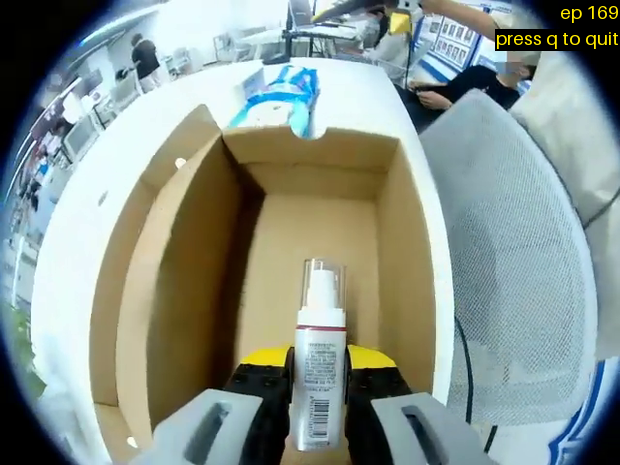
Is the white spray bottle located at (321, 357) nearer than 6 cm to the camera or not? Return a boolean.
false
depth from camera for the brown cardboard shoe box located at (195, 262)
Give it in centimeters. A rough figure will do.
13 cm
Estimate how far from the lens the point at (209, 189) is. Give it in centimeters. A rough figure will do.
14 cm
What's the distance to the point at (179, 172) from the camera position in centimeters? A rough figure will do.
16 cm
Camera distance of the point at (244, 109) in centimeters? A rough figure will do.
24 cm
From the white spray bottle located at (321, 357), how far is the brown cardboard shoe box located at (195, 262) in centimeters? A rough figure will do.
11 cm
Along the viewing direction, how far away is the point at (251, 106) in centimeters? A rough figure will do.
25 cm
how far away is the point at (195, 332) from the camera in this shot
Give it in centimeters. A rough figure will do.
12 cm
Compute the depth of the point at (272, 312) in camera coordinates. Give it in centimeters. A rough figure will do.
17 cm
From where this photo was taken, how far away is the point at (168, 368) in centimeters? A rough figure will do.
9 cm
